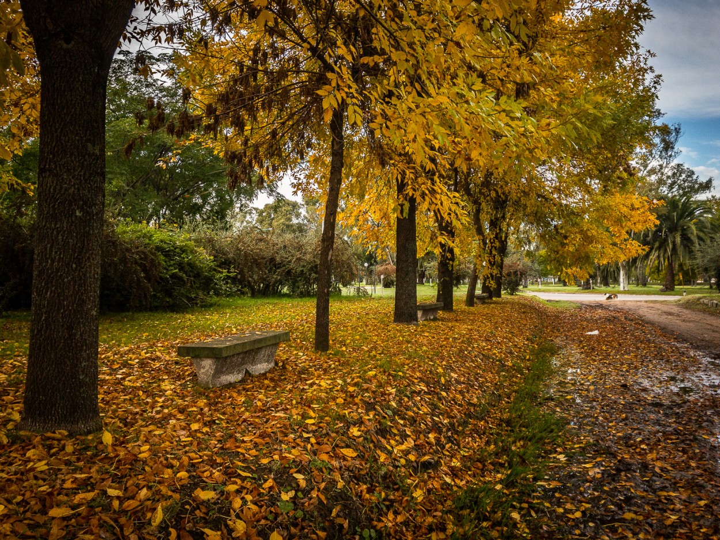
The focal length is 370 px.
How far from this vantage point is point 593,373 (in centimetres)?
769

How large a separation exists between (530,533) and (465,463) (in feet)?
3.52

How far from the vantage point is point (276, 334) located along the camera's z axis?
526 centimetres

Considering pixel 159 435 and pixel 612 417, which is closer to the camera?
pixel 159 435

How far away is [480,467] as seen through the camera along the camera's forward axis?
164 inches

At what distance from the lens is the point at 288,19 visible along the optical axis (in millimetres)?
5164

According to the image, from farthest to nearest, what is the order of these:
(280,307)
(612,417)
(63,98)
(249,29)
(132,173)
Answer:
(132,173), (280,307), (249,29), (612,417), (63,98)

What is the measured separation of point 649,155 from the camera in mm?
34281

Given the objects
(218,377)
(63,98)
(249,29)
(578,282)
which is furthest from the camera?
(578,282)

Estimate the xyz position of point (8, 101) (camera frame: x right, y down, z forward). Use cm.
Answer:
(-471, -227, 502)

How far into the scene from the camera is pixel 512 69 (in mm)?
4914

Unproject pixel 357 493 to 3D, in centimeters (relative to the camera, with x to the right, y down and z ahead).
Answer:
(-2, 188, 315)

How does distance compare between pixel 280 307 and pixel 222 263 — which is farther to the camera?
pixel 222 263

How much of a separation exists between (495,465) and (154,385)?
4.11m

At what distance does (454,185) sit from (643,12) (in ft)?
21.3

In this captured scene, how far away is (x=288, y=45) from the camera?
7.14 metres

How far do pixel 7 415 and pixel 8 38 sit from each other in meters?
3.00

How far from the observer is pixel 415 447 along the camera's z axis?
13.2 ft

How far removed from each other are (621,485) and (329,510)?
2.96 m

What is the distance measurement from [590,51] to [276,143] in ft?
21.9

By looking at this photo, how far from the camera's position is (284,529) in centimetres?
259

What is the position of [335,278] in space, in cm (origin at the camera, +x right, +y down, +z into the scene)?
(-120, 44, 1841)

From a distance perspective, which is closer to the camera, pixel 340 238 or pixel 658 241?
pixel 340 238
